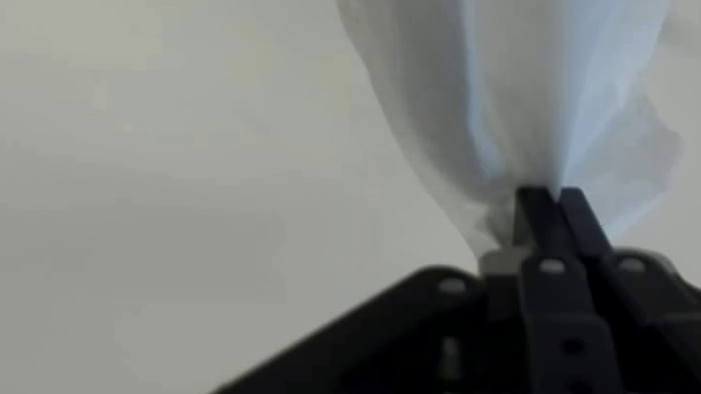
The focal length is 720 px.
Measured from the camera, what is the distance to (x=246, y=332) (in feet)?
1.01

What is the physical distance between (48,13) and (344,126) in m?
0.10

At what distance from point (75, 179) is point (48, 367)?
9.4 cm

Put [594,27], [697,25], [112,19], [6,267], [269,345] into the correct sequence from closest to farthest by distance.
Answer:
[594,27], [112,19], [697,25], [6,267], [269,345]

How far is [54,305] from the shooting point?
0.946 ft

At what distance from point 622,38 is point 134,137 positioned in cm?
16.3

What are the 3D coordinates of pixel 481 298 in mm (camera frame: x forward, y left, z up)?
(120, -22, -17)

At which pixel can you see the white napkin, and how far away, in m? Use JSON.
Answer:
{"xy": [520, 19], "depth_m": 0.152}

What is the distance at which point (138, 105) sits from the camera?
242 mm

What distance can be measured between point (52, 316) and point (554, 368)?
0.24m

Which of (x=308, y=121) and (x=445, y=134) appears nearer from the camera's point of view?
(x=445, y=134)

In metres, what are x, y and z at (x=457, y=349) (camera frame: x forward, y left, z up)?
(0.120, -0.018, -0.025)

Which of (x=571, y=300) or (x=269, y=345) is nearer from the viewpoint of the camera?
(x=571, y=300)

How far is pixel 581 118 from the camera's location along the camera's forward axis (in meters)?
0.16

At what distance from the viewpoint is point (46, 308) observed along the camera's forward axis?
0.947 ft

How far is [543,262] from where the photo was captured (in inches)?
4.98

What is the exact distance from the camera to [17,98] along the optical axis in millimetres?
236

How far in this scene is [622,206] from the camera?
0.18 m
